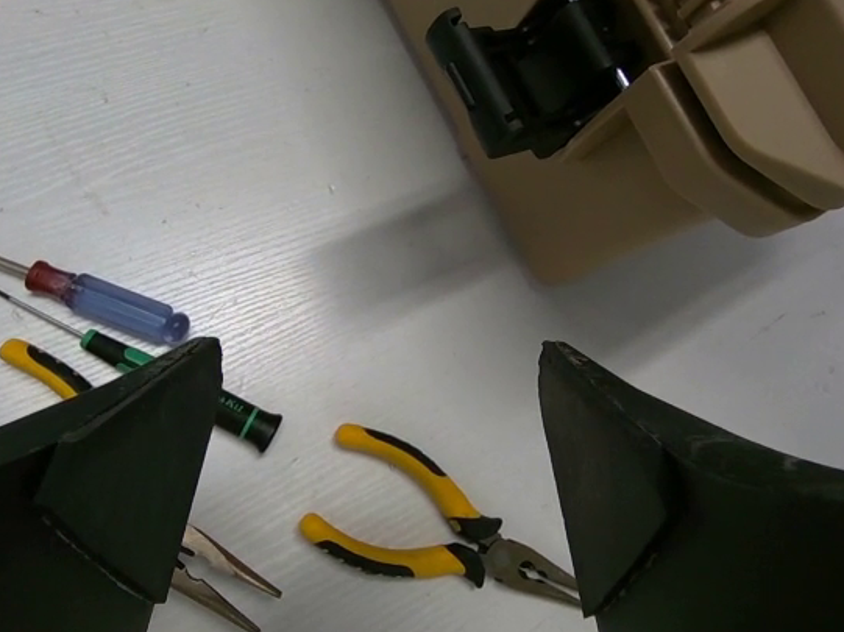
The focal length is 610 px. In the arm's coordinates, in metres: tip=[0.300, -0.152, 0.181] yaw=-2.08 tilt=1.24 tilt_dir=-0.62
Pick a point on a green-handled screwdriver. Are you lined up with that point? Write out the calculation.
Green-handled screwdriver: at (256, 426)
Going straight down, the gripper lands at: (281, 424)
Error right in the picture ≈ -0.012 m
Error up in the picture ≈ -0.001 m
Picture right, in the arm's axes = (cos(yaw), sin(yaw)) = (cos(-2.08), sin(-2.08)) = (-0.487, -0.873)
Picture up, in the arm's axes = (-sin(yaw), cos(yaw)) = (0.873, -0.487)
Move = error right · picture right + error up · picture up = -0.012 · (-0.487, -0.873) + (-0.001) · (0.873, -0.487) = (0.005, 0.011) m
New position = tip + move = (0.300, -0.152) + (0.005, 0.011) = (0.305, -0.141) m
Length of the move = √(0.005² + 0.011²) = 0.012 m
Lined up (within 0.02 m)? 0.012 < 0.02, so yes
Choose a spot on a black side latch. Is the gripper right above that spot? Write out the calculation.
Black side latch: at (532, 83)
Going straight down, the gripper lands at: (281, 424)
Error right in the picture ≈ 0.065 m
Error up in the picture ≈ 0.113 m
Picture right, in the arm's axes = (cos(yaw), sin(yaw)) = (cos(-2.08), sin(-2.08)) = (-0.487, -0.873)
Picture up, in the arm's axes = (-sin(yaw), cos(yaw)) = (0.873, -0.487)
Move = error right · picture right + error up · picture up = 0.065 · (-0.487, -0.873) + 0.113 · (0.873, -0.487) = (0.067, -0.112) m
New position = tip + move = (0.300, -0.152) + (0.067, -0.112) = (0.367, -0.264) m
Length of the move = √(0.067² + (-0.112)²) = 0.131 m
Lined up (within 0.02 m)? 0.131 ≥ 0.02, so no
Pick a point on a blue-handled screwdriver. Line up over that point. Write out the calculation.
Blue-handled screwdriver: at (106, 303)
Going straight down, the gripper lands at: (281, 424)
Error right in the picture ≈ -0.085 m
Error up in the picture ≈ 0.051 m
Picture right, in the arm's axes = (cos(yaw), sin(yaw)) = (cos(-2.08), sin(-2.08)) = (-0.487, -0.873)
Picture up, in the arm's axes = (-sin(yaw), cos(yaw)) = (0.873, -0.487)
Move = error right · picture right + error up · picture up = -0.085 · (-0.487, -0.873) + 0.051 · (0.873, -0.487) = (0.086, 0.049) m
New position = tip + move = (0.300, -0.152) + (0.086, 0.049) = (0.386, -0.103) m
Length of the move = √(0.086² + 0.049²) = 0.099 m
Lined up before moving (within 0.02 m)? 0.099 ≥ 0.02, so no
